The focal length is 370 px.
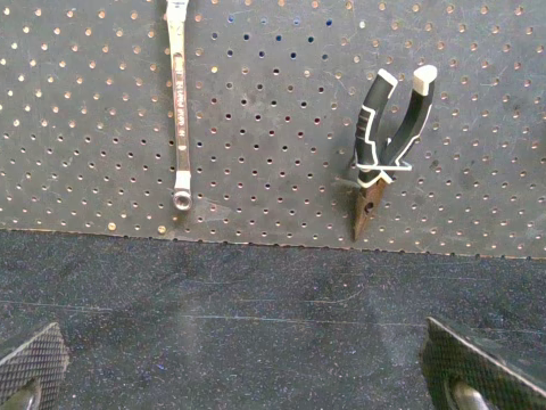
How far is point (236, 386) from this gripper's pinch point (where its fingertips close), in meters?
0.170

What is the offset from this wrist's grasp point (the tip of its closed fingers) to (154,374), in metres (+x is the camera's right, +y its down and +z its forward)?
(-0.071, 0.079, 0.146)

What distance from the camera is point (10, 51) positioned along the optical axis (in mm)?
286

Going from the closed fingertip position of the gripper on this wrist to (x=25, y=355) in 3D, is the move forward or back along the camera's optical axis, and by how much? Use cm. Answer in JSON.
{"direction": "back", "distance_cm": 1.7}

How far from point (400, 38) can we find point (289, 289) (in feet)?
0.740

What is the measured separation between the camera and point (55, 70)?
0.968 feet

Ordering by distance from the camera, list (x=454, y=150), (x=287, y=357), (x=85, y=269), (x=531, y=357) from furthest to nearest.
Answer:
(x=454, y=150) → (x=85, y=269) → (x=531, y=357) → (x=287, y=357)

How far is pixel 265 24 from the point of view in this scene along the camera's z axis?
0.957ft

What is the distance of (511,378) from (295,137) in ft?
0.922

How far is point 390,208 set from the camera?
37.0 cm

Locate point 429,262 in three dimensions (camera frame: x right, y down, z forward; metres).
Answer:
(0.153, 0.057, 0.382)

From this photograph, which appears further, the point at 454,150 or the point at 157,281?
the point at 454,150

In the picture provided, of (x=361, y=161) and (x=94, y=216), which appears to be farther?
(x=94, y=216)

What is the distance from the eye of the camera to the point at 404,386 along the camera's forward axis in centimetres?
25.8

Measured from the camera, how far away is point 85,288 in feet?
0.997

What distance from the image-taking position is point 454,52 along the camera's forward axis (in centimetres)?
31.0

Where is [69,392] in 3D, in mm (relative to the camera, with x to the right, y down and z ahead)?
(-131, 121, 224)

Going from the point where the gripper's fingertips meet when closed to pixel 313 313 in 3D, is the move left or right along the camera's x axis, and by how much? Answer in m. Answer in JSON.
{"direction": "right", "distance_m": 0.042}

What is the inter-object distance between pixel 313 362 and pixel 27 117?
0.318 metres

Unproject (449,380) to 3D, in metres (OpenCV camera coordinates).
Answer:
(0.038, 0.038, 0.084)

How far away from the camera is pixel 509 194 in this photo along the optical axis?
36.8cm

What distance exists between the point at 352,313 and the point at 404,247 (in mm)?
114

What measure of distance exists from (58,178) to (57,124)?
0.177 ft

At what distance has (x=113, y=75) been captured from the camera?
301 mm

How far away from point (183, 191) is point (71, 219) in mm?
131

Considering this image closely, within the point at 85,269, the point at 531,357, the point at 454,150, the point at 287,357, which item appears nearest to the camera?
the point at 287,357
